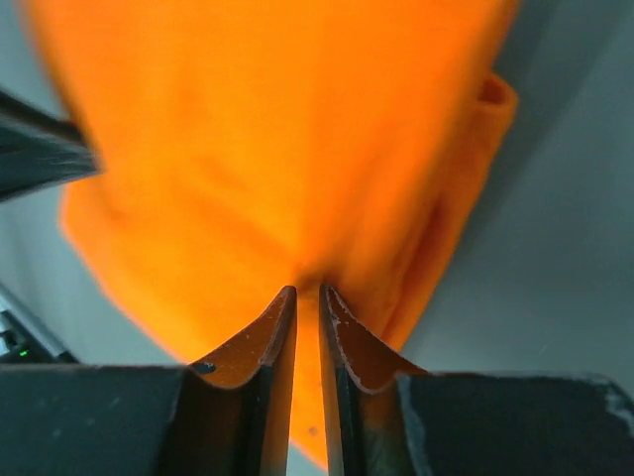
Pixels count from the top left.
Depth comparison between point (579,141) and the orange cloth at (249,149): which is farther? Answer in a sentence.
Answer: Of point (579,141) and the orange cloth at (249,149), the one sitting further away is the orange cloth at (249,149).
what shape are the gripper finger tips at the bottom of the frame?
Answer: They are angular and taper upward to narrow tips.
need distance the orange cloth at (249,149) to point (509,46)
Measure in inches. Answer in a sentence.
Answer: Measured point to point, the orange cloth at (249,149) and point (509,46) are 3.6in apart.
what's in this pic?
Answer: A blurry close-up of bright orange fabric on a grey surface, with dark gripper fingers at the bottom edge.
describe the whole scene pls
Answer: A wrist or gripper camera looks closely at a piece of orange cloth lying on a plain grey surface. Two black gripper fingers come up from the bottom of the frame, and another dark object pokes in from the left edge. The cloth is out of focus and fills much of the view.
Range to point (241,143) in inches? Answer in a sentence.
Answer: From the viewpoint of this photo, point (241,143) is 5.8in away.
